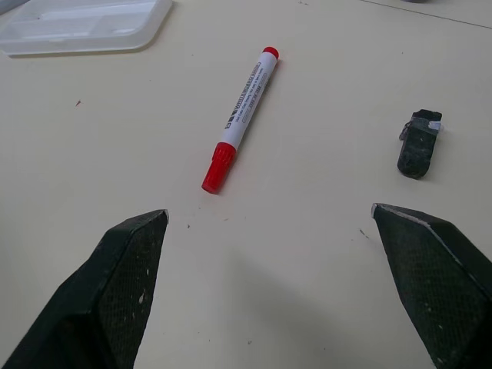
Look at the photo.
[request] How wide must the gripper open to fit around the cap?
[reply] Around 2.0 cm.
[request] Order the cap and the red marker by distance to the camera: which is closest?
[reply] The cap.
